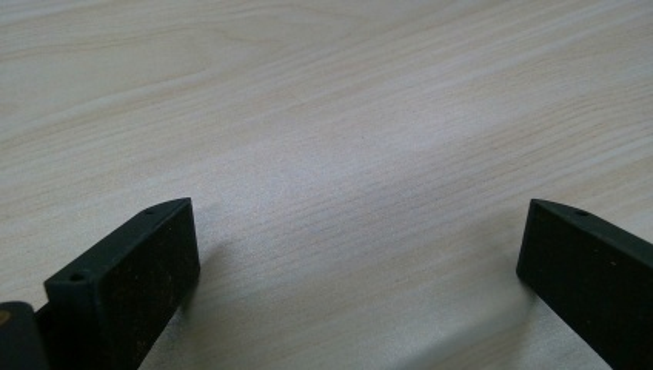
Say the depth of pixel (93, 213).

Close to 13.4 centimetres.

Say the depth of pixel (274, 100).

Close to 16.0 centimetres.

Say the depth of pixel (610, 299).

Close to 7.1 centimetres.

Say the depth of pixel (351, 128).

Close to 15.3 centimetres.

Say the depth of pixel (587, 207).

Close to 13.4 centimetres.

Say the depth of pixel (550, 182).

Close to 14.0 centimetres.

